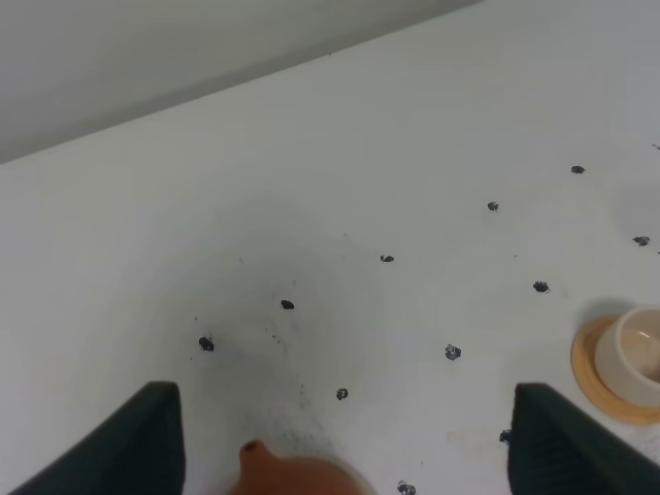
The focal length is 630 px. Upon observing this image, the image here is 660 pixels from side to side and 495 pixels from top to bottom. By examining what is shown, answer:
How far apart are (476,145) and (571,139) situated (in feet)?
0.244

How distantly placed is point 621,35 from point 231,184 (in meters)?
0.364

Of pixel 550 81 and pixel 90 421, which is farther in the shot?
pixel 550 81

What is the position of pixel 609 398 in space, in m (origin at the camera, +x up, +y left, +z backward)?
(-0.094, -0.172, -0.387)

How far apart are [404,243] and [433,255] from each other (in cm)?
2.2

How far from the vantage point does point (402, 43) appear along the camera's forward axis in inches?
21.72

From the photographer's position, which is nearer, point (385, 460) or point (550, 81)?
point (385, 460)

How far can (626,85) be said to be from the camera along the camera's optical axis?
52.4 cm

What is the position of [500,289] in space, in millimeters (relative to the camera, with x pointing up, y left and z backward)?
(-31, -117, -428)

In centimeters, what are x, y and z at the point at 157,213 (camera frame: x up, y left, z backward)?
(2.2, 12.6, -46.4)

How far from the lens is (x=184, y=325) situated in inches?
16.45

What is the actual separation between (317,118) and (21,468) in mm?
321

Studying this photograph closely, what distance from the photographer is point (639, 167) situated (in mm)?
479

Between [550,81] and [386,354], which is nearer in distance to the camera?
[386,354]

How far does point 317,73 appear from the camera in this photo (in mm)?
535

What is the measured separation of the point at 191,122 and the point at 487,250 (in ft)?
0.834

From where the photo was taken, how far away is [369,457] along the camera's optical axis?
1.221ft

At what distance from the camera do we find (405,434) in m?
0.379

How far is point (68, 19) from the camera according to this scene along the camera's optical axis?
18.12 inches

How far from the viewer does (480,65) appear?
1.758 feet

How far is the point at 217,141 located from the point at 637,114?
33.7 centimetres
